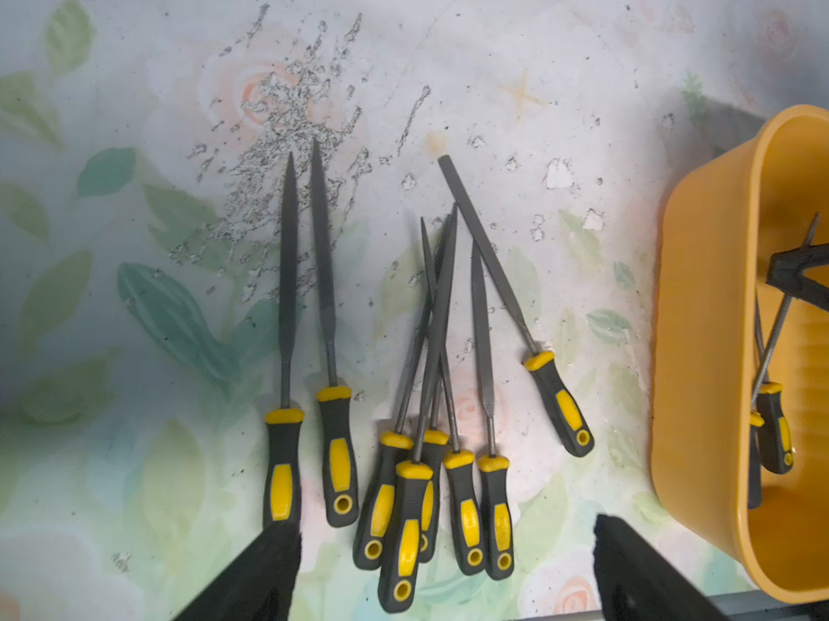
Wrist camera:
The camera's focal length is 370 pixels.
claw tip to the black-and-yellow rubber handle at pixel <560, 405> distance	13 cm
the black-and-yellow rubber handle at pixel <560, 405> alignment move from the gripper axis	right: 6 cm / down: 5 cm
